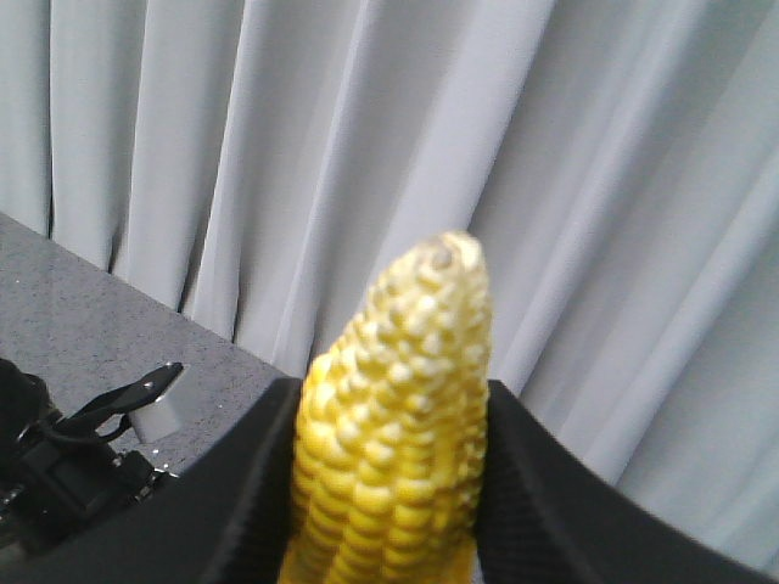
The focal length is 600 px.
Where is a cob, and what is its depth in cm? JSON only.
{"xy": [391, 425], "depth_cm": 9.0}
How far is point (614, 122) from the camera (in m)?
0.531
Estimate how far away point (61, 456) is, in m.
0.326
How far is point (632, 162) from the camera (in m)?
0.535
